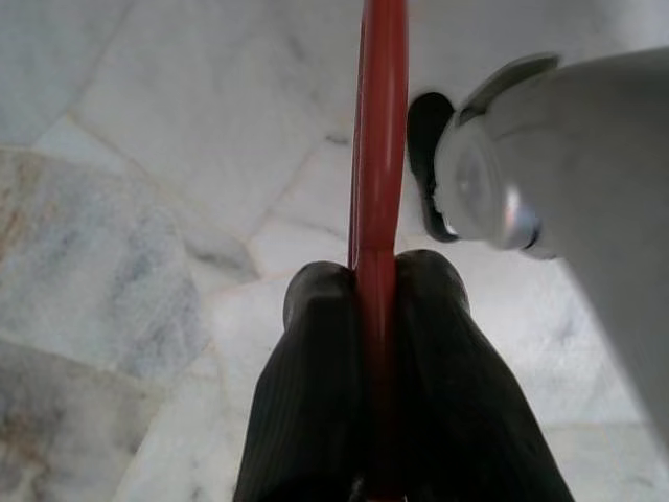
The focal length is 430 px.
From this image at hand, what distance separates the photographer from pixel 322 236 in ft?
2.000

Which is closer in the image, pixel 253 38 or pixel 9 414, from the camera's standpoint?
pixel 253 38

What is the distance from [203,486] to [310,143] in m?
0.608

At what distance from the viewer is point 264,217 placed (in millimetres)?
612

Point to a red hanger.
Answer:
[383, 126]

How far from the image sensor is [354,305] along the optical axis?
0.242 feet

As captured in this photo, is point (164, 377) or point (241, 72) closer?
point (241, 72)

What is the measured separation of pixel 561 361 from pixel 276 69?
1.930ft

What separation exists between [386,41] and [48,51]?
70.4 cm

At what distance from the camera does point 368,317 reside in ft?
0.243

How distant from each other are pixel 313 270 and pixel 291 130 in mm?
525

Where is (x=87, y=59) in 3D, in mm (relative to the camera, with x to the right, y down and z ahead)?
(-353, -272, 583)

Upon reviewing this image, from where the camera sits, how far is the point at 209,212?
24.33 inches

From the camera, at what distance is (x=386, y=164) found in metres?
0.076

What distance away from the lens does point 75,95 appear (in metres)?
0.596

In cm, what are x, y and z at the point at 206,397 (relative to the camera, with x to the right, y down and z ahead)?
(-21.8, 23.5, 68.7)

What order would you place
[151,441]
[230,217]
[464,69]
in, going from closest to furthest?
[464,69], [230,217], [151,441]

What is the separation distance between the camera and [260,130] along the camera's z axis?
58.3 centimetres
